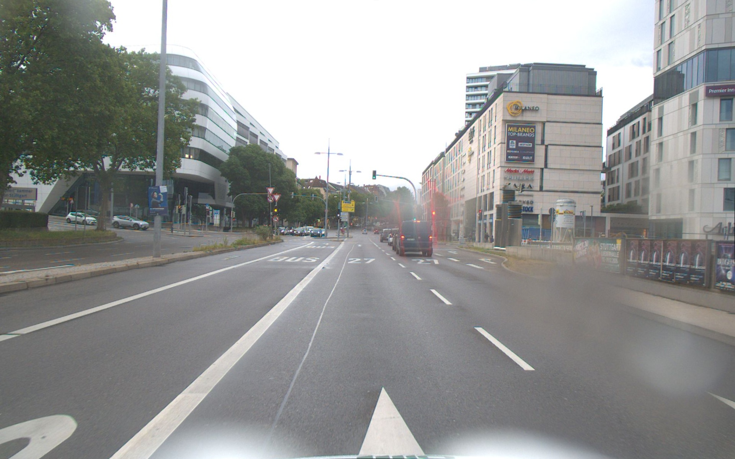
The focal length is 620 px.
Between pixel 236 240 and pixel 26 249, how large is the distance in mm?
13684

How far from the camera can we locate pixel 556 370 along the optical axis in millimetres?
7053

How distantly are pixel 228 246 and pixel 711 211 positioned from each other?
49.9 m

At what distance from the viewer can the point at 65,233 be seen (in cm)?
4226

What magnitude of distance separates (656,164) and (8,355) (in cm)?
7725

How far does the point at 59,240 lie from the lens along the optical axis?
1585 inches

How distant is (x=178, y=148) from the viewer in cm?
6070

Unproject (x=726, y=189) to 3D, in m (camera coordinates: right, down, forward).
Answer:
(35.88, -3.47, 62.92)

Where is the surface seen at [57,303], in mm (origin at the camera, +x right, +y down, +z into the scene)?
(-6386, 1485, 12472)

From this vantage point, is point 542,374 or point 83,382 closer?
point 83,382

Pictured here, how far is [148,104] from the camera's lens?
58.3 m

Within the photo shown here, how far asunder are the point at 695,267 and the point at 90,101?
3633cm

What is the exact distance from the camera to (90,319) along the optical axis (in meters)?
10.3

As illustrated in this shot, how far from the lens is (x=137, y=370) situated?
22.4 feet

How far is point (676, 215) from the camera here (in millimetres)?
68646

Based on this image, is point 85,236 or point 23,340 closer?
point 23,340

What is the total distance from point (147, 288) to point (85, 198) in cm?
3406

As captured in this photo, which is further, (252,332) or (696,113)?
(696,113)

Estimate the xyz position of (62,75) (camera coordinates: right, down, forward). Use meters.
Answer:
(-17.74, -8.17, 35.26)

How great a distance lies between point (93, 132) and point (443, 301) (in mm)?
32284

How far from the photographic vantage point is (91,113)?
41.3 metres

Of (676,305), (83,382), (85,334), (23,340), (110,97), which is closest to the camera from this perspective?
(83,382)

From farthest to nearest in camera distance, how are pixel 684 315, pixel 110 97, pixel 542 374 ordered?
pixel 110 97, pixel 684 315, pixel 542 374
